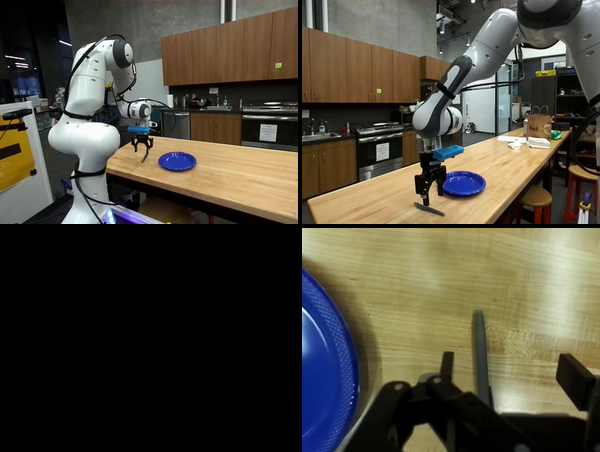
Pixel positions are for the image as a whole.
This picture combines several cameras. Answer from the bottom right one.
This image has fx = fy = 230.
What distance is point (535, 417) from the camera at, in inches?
Approximately 3.7 inches.
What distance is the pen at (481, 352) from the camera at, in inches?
Approximately 8.1 inches.
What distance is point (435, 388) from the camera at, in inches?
Approximately 4.4 inches.
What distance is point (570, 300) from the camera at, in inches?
Approximately 8.1 inches.
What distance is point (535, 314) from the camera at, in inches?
Approximately 8.2 inches.
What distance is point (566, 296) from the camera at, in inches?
Approximately 8.1 inches.
